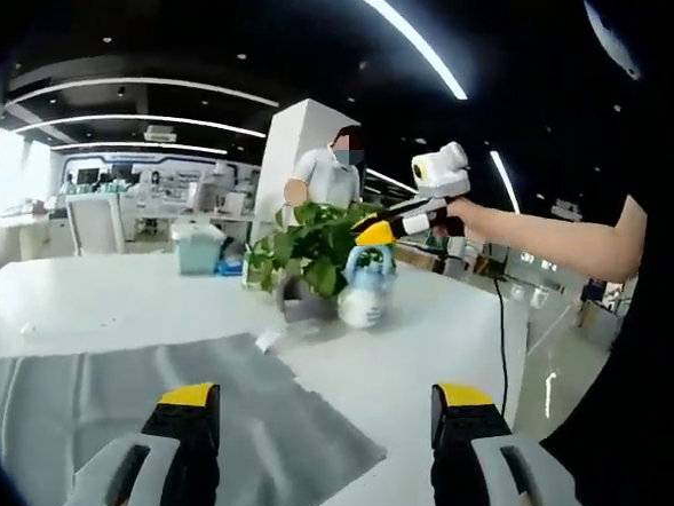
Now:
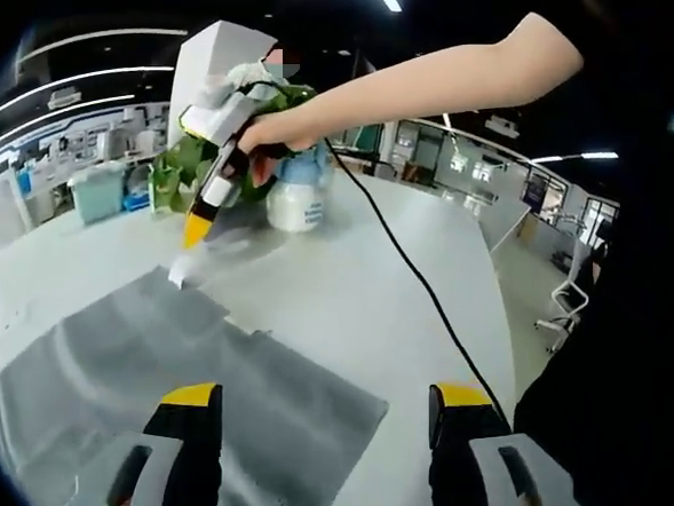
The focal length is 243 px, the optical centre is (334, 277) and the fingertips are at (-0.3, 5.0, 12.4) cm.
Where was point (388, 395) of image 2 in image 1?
[387, 447]
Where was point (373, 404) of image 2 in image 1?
[375, 450]
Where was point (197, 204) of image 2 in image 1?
[285, 290]
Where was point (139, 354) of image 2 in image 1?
[228, 385]
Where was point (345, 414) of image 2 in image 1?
[352, 452]
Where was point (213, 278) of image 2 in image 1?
[290, 351]
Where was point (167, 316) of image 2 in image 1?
[252, 368]
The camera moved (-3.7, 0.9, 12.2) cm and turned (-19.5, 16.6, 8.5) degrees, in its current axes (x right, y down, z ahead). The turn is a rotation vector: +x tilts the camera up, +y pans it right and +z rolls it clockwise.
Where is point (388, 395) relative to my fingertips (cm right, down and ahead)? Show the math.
Match in image 1: (387, 447)
Lens distortion: too large to triangulate
Depth by eye ≈ 19.3 cm
Right of the camera ≈ 4.8 cm
Down from the camera ≈ 10.4 cm
Offset = (right, down, depth) - fingertips = (4.8, 10.4, 19.3) - (-0.3, 5.0, 12.4) = (5.1, 5.4, 6.9) cm
Between the fingers? no
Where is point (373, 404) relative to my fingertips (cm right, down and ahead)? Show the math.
Match in image 1: (375, 450)
Lens distortion: too large to triangulate
Depth by eye ≈ 18.3 cm
Right of the camera ≈ 3.3 cm
Down from the camera ≈ 10.7 cm
Offset = (right, down, depth) - fingertips = (3.3, 10.7, 18.3) - (-0.3, 5.0, 12.4) = (3.6, 5.7, 5.9) cm
Between the fingers? no
